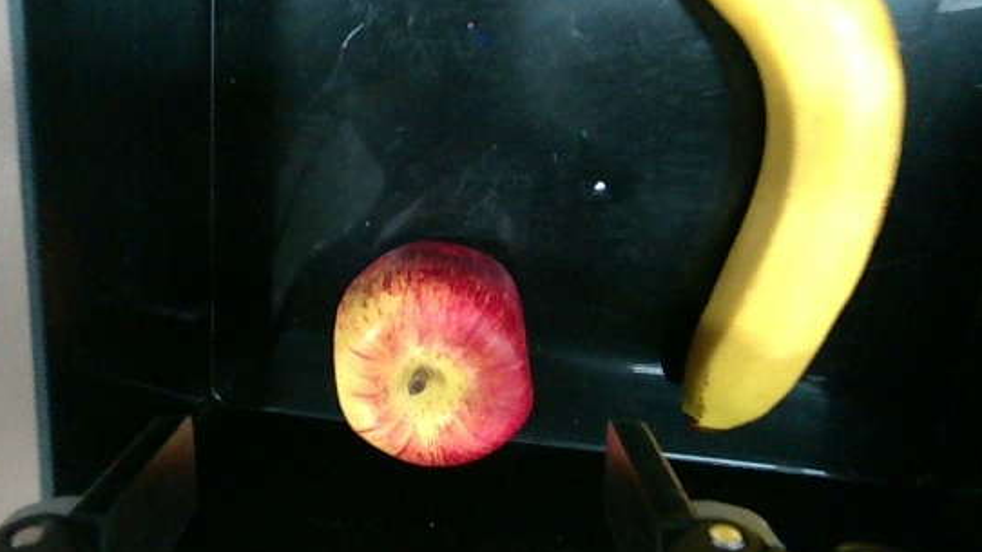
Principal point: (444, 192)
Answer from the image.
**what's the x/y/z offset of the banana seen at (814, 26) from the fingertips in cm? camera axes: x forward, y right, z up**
(4.6, 12.2, 11.2)

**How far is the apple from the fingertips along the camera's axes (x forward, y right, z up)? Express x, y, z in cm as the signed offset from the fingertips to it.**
(5.1, 0.7, 0.8)

